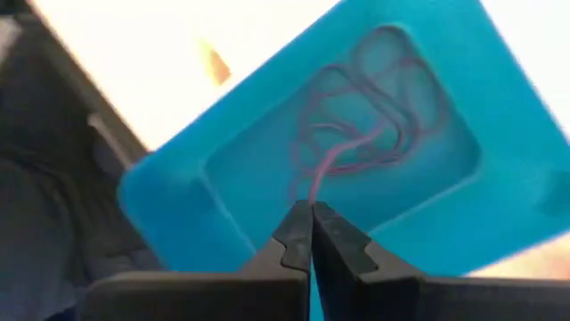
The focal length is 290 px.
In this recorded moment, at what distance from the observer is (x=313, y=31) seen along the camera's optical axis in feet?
0.430

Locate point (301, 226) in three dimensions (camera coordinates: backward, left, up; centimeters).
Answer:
(-8.1, -0.4, -1.8)

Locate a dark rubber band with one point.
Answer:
[334, 160]

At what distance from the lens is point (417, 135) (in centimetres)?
17.5

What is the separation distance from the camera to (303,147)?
0.193 m

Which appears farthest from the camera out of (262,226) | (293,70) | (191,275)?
(262,226)

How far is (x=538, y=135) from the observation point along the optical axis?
0.399ft

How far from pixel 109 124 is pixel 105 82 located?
0.032 m

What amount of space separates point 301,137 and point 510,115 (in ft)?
0.365

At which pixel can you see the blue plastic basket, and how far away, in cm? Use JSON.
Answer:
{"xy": [499, 152], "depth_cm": 16.3}

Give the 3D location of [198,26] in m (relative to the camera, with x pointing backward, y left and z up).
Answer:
(-0.191, 0.060, 0.091)

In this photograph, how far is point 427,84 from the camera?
0.551ft

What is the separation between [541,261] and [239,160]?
201 millimetres

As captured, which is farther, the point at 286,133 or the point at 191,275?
the point at 286,133

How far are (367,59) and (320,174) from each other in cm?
7.7

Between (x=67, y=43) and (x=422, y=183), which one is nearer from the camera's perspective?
(x=422, y=183)

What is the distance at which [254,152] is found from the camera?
0.659 feet

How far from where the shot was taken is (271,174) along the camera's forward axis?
0.661 feet

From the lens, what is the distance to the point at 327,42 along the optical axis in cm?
15.5
